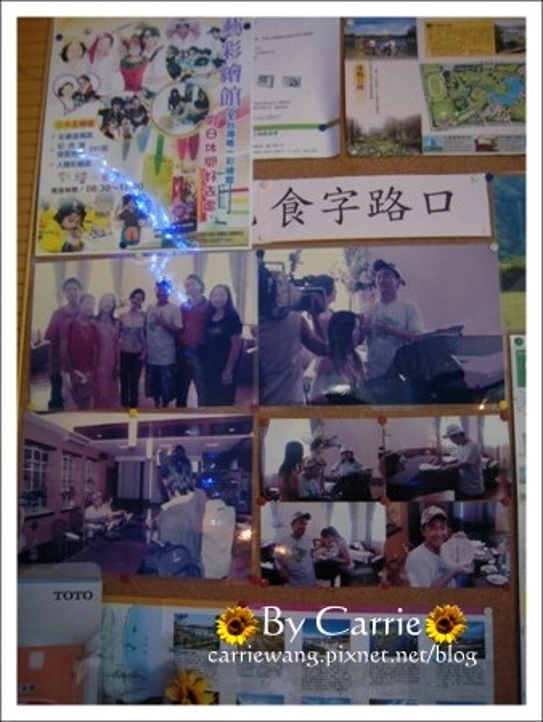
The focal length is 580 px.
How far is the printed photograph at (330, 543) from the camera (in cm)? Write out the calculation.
Endpoints: (260, 541), (386, 541)
Actual size ≈ 15.5 cm
Size in the image = 386 - 260 = 126 px
Distance = focal length · actual size / size in the image = 580 · 15.5 / 126 = 71.3 cm
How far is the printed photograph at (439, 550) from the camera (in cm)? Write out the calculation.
Endpoints: (385, 547), (509, 546)
Actual size ≈ 15.0 cm
Size in the image = √((509 - 385)² + (547 - 546)²) = 124 px
Distance = focal length · actual size / size in the image = 580 · 15.0 / 124 = 70.2 cm
